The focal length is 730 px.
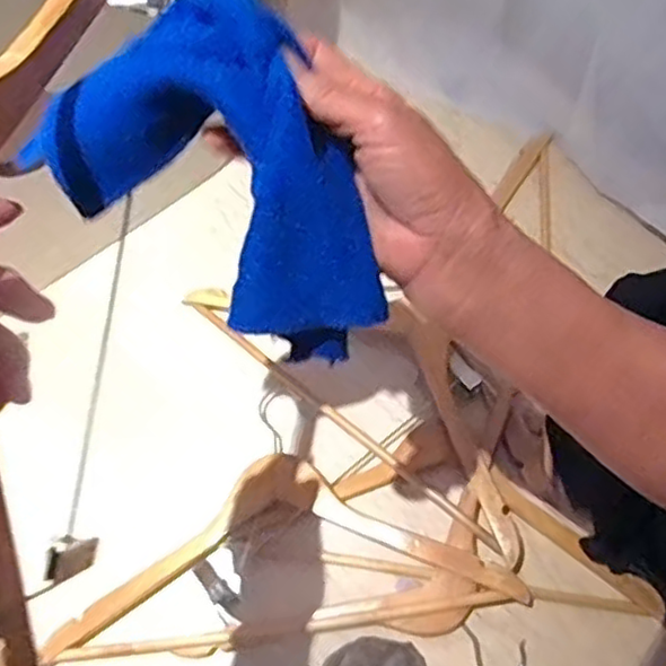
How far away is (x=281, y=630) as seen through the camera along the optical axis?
0.630 m

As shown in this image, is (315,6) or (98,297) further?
(315,6)

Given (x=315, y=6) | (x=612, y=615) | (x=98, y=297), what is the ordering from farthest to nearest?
1. (x=315, y=6)
2. (x=98, y=297)
3. (x=612, y=615)

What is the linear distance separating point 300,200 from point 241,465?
1.458 feet

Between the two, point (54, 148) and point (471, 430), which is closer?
point (54, 148)

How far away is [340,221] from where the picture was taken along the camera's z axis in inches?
13.05

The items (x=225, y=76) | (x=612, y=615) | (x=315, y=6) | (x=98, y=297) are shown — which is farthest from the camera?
(x=315, y=6)

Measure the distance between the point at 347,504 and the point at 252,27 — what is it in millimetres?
459

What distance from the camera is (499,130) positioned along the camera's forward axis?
2.599ft

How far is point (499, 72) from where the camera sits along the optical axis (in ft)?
2.444

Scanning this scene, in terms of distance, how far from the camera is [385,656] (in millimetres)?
618

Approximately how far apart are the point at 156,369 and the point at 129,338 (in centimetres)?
3.9

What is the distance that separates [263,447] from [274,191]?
0.440 metres

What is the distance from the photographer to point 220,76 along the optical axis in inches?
12.15

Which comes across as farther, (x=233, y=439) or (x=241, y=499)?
(x=233, y=439)

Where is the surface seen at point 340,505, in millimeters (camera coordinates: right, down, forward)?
(8, 154, 653)

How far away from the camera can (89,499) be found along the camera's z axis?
672mm

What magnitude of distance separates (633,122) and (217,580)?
0.561m

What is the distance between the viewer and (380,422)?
0.696 metres

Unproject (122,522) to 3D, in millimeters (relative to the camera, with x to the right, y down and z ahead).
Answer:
(-189, 172, 676)

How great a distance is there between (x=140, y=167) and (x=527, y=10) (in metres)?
0.484

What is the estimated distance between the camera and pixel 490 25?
0.713 m

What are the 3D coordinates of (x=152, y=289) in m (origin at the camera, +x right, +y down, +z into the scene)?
(-0.170, -0.041, 0.707)
